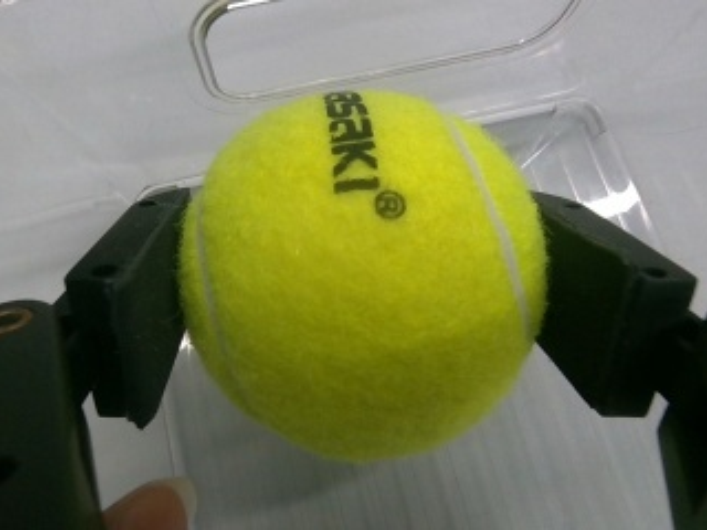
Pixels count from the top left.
What distance separates the tennis ball from the camera? Round it. 0.07 meters
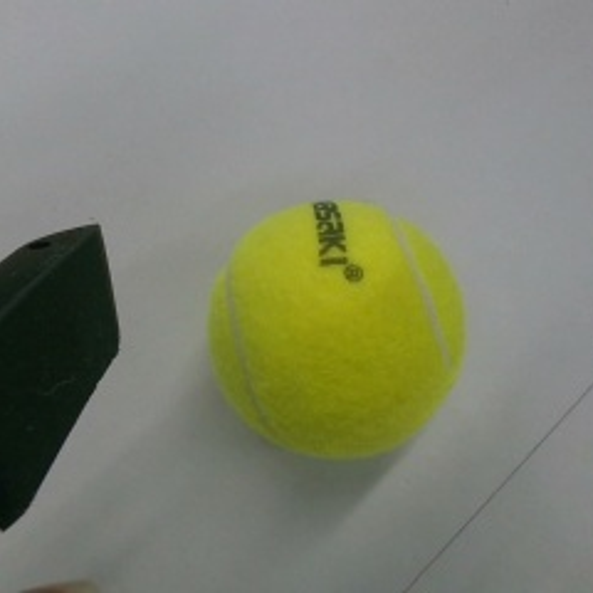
What distance separates the tennis ball from the camera? Round it. 0.11 meters
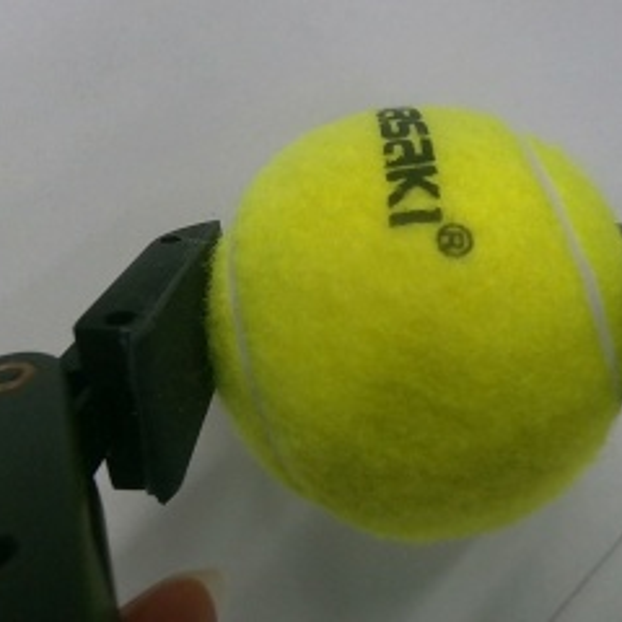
What distance separates the tennis ball from the camera? Round it. 0.07 meters
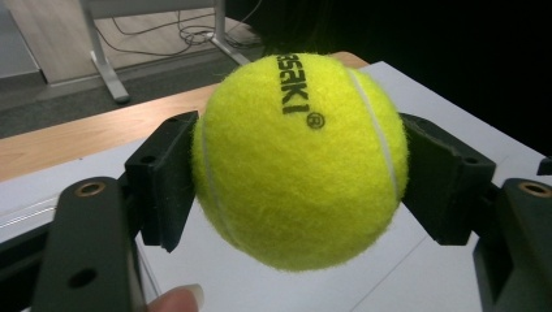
What distance separates the tennis ball from the camera? Round it. 0.07 meters
